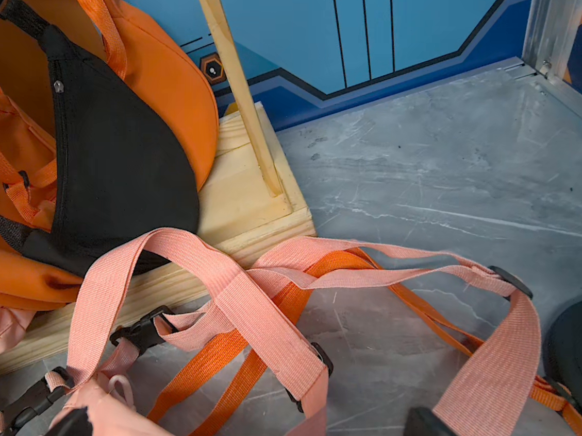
The distance of the surface at (194, 184) from the black bag at (117, 163) is about 9.8 centimetres.
Out of the surface at (92, 93) and the surface at (194, 184), the one further from the camera is the surface at (194, 184).
The black bag at (117, 163) has a depth from the camera of 39.3 centimetres.
